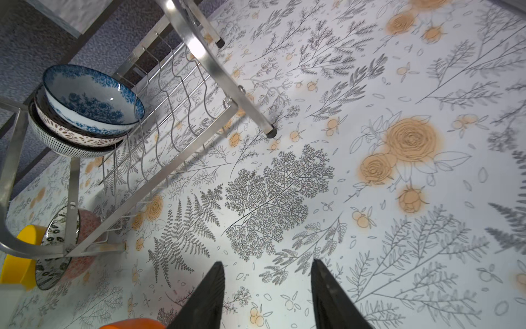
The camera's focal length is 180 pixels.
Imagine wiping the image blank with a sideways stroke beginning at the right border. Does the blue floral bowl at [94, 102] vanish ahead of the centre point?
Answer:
No
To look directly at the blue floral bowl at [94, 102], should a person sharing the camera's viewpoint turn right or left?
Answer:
Left
